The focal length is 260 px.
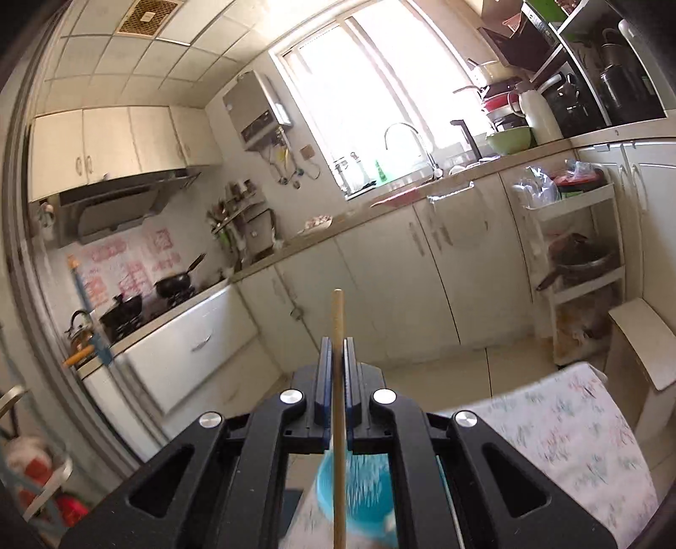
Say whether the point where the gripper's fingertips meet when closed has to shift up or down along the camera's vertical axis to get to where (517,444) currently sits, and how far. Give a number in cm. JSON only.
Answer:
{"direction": "down", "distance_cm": 19.2}

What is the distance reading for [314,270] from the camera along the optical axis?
1.210m

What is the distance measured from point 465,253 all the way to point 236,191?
1587 mm

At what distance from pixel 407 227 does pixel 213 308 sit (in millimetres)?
1040

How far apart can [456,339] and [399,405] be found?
1.148 metres

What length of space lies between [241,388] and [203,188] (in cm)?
160.7

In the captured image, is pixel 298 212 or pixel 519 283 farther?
pixel 298 212

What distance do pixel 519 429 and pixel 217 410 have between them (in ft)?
4.265

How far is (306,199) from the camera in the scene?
1.670 m

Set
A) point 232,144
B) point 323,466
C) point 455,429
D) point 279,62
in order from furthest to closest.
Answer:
point 232,144
point 279,62
point 323,466
point 455,429

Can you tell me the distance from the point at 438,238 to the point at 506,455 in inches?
38.77

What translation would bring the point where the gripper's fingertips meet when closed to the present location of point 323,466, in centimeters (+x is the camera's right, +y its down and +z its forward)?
(-1.6, 15.1, 8.7)

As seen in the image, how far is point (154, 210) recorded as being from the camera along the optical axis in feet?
4.925

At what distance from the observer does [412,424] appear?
0.215ft

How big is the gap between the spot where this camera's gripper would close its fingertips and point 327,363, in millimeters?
27

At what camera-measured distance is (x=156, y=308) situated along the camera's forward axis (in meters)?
1.342

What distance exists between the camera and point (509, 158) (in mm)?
721

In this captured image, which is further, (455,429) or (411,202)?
(411,202)

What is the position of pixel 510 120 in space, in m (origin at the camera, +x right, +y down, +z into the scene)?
(0.773, -0.726, 0.806)

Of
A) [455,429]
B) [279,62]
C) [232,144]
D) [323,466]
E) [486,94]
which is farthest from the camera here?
[232,144]

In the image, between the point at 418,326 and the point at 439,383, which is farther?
the point at 418,326

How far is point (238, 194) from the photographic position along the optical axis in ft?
5.662

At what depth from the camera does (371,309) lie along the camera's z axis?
1175 mm

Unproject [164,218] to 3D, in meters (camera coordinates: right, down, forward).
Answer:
(-1.354, -0.499, 1.645)

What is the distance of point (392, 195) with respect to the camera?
1.355m

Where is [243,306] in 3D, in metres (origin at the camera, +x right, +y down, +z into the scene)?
(-0.556, 0.141, 1.450)

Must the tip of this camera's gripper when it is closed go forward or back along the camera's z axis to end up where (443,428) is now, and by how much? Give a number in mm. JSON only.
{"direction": "back", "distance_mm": 59}
